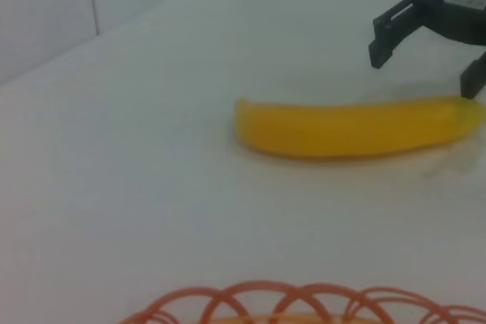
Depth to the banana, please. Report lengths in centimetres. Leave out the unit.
47.6
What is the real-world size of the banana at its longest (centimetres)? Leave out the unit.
17.3
